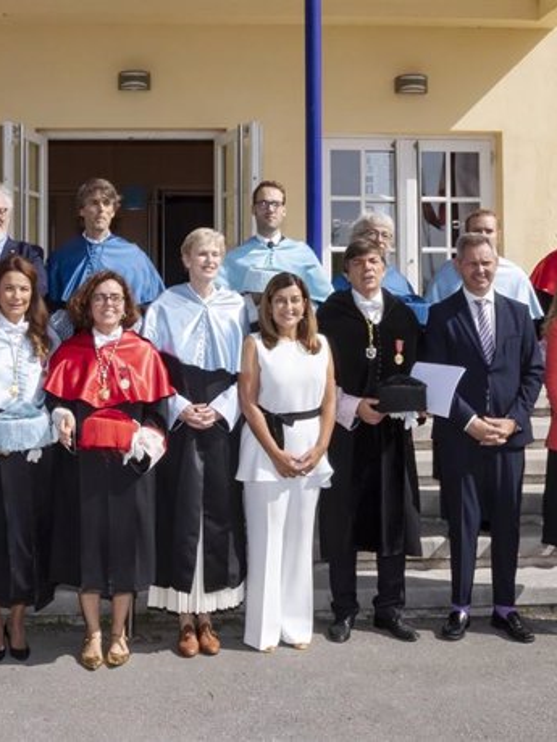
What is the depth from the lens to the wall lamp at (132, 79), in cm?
916.4
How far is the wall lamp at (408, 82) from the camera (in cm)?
932.8
